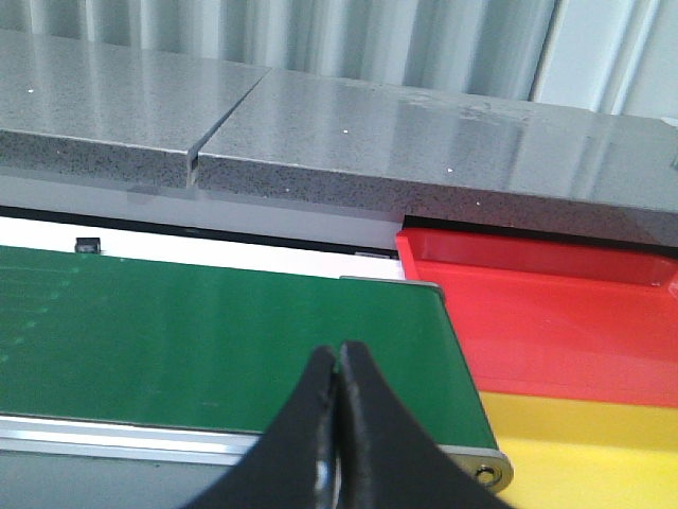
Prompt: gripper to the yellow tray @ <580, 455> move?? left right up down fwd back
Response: Right by 15.5 cm, down by 18.0 cm, forward by 17.6 cm.

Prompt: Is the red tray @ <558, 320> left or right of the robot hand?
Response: Right.

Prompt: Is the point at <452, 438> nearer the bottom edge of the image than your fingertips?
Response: Yes.

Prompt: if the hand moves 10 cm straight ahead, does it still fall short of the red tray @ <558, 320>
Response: Yes.

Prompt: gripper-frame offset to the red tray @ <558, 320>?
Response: Right by 20.4 cm, down by 17.2 cm, forward by 34.0 cm.

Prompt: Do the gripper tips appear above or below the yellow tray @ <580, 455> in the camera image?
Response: Above.

